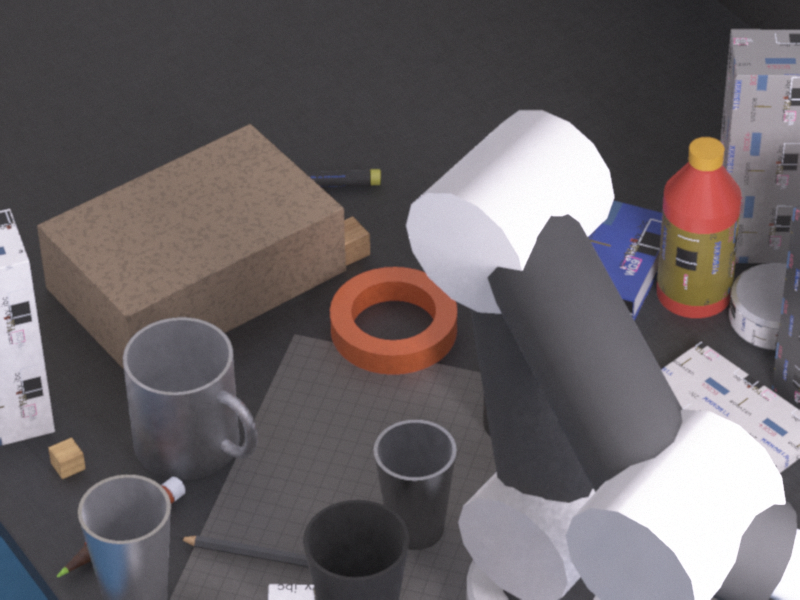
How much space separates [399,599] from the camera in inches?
84.02

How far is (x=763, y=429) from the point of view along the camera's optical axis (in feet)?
7.371

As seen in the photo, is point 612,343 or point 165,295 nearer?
point 612,343

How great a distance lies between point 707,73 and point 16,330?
2.638 feet

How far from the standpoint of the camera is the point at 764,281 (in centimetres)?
235.1

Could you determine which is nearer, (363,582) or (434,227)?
(434,227)

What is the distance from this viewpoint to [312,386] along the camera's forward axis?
7.579 ft

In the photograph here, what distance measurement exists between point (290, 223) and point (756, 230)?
1.392 feet

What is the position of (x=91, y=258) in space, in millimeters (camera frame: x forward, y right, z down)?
(2320, -272, -37)

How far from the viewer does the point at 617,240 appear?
2401 millimetres

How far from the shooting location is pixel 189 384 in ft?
7.471

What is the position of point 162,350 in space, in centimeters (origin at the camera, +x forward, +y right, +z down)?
(224.3, -20.3, 4.3)

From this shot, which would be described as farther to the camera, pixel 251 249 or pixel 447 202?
pixel 251 249

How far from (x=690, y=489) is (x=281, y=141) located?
944 millimetres

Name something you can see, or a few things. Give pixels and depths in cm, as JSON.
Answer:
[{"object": "cup", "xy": [128, 537], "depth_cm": 212.5}]

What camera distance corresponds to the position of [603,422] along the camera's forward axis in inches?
68.77

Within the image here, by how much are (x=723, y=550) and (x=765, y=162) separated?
70.0 centimetres

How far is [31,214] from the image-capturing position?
248.1 centimetres
